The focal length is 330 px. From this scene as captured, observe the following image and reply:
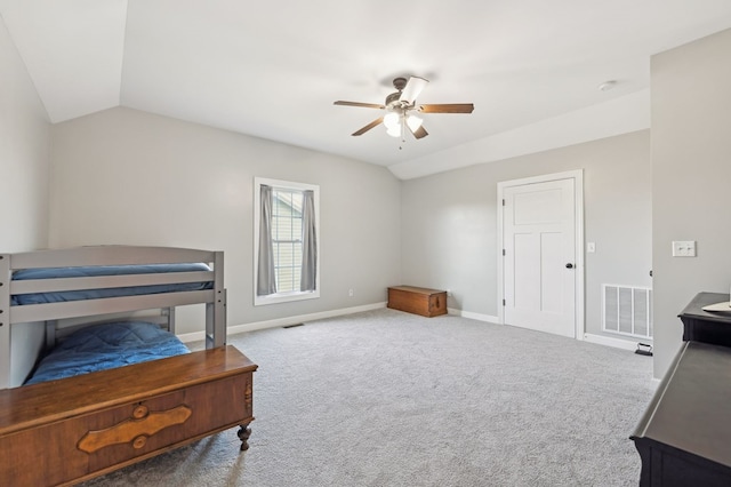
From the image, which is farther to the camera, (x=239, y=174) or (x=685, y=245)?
(x=239, y=174)

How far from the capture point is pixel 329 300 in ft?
17.4

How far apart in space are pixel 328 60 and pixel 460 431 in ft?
9.31

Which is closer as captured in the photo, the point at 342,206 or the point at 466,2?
the point at 466,2

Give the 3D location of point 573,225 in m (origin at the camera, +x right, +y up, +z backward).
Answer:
(2.56, 0.22, -4.08)

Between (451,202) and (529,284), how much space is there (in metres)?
1.74

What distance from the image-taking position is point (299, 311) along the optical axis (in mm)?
4961

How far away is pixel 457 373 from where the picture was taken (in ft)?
9.89

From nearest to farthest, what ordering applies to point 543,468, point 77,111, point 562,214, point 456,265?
1. point 543,468
2. point 77,111
3. point 562,214
4. point 456,265

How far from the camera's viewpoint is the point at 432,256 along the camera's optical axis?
576cm

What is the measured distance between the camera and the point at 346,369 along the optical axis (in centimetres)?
313

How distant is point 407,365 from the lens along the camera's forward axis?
10.6ft

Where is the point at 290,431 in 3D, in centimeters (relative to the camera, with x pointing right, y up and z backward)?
(-47, -119, -210)

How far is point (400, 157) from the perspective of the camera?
5.49 meters

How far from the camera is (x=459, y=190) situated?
17.5 feet

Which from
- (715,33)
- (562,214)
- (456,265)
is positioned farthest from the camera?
(456,265)

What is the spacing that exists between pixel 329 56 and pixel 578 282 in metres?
3.76

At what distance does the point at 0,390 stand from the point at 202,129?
330cm

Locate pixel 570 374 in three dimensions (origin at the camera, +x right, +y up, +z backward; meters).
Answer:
(1.83, -1.17, -2.97)

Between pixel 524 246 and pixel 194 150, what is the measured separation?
14.6ft

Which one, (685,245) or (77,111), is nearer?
(685,245)

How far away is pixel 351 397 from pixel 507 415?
1124 mm

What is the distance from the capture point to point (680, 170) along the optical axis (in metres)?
2.51
